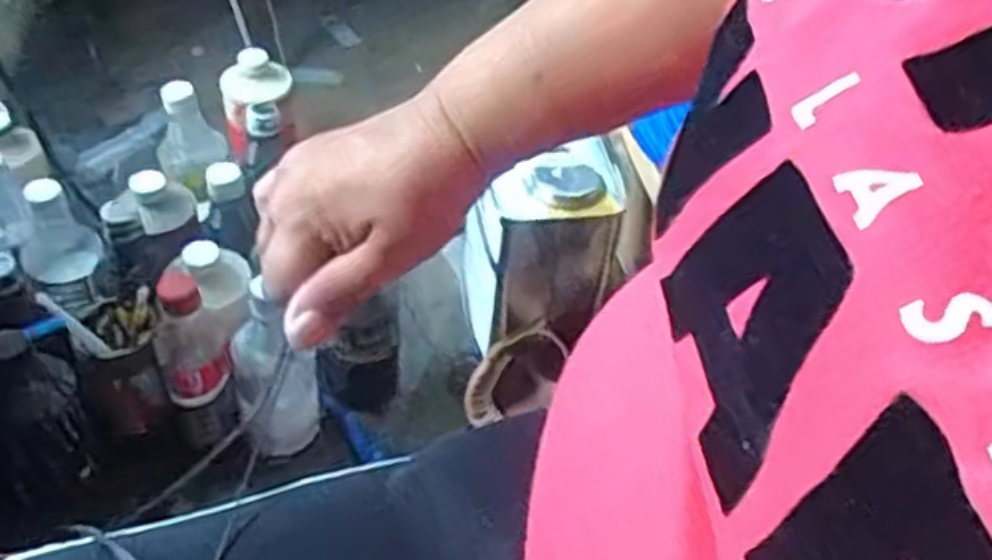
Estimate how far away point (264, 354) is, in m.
0.764
